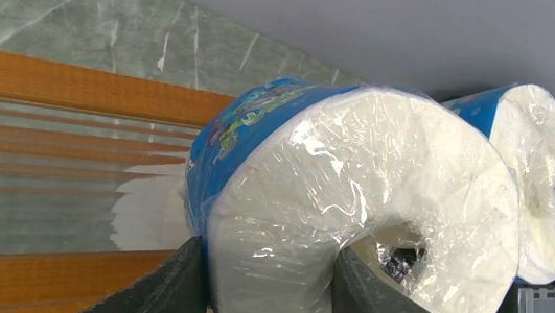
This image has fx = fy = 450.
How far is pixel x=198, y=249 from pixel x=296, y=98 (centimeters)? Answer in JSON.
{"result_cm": 5.4}
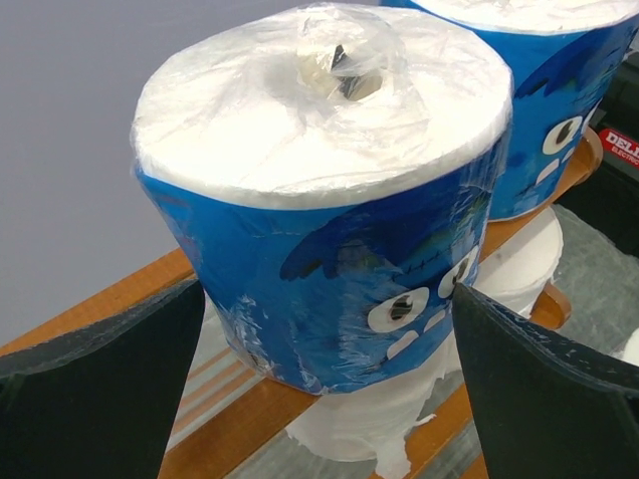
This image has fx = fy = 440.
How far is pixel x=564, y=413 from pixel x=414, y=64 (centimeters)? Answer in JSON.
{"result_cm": 9.8}
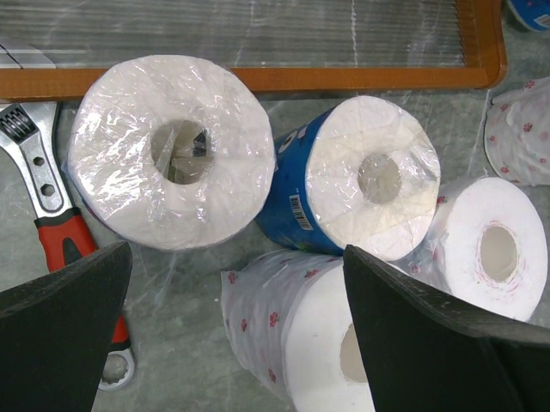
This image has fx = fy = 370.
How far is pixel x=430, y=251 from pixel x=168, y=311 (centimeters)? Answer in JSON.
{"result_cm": 20.0}
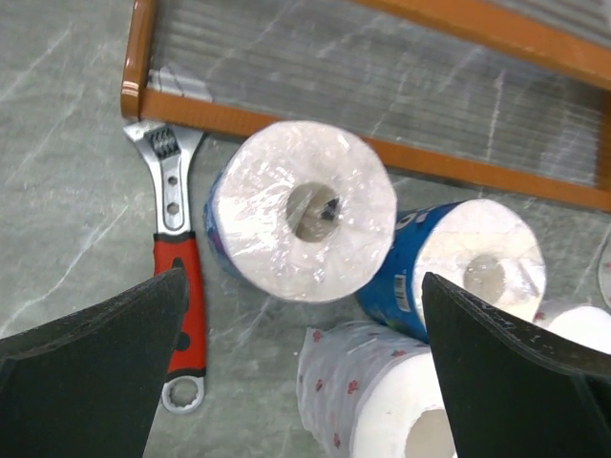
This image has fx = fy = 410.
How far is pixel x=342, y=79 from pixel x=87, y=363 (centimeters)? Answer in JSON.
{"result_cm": 32.3}
